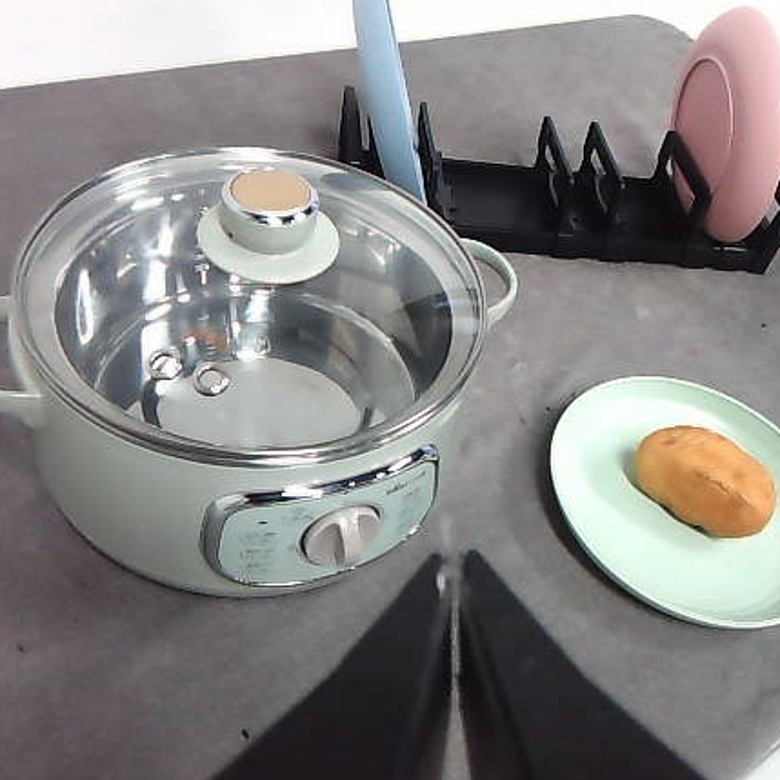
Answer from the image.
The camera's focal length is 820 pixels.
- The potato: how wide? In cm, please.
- Something like 6.3 centimeters.
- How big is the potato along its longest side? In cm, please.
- It measures roughly 9.5 centimeters.
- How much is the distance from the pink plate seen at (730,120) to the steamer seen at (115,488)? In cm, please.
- 54.4 centimeters
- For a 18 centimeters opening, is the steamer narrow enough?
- no
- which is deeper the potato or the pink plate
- Looks like the pink plate.
